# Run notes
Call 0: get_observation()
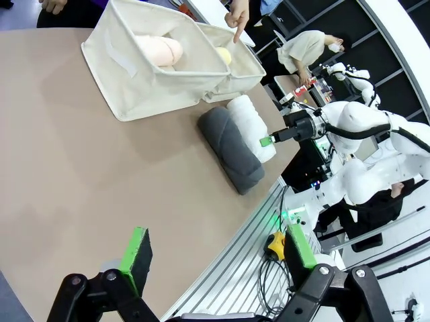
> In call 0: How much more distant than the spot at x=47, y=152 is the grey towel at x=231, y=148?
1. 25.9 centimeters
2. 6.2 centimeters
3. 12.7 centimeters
1
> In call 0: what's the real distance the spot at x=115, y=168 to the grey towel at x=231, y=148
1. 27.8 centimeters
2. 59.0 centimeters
1
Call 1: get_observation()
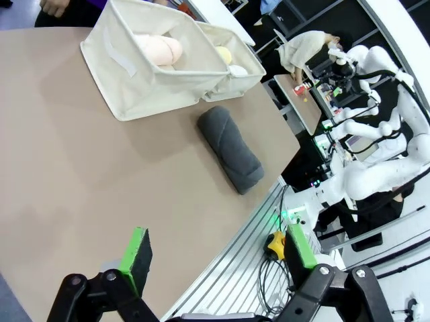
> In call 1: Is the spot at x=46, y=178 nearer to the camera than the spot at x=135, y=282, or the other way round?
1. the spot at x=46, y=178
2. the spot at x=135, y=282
2
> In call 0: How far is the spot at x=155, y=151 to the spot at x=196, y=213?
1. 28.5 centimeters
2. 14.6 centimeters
2
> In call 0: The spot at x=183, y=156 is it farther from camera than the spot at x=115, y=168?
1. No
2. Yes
2
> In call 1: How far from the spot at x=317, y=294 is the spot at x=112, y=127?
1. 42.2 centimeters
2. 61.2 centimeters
1
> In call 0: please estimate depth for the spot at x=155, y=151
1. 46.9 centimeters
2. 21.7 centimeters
1
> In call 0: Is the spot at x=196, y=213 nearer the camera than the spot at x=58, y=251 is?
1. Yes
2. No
2
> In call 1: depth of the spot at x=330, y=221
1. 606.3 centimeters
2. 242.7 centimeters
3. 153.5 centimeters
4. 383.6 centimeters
2
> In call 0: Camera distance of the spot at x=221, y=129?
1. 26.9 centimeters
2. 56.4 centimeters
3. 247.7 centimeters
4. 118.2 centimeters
2
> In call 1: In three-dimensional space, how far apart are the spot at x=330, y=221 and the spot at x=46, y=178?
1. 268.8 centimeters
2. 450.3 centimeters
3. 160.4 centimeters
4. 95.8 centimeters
1
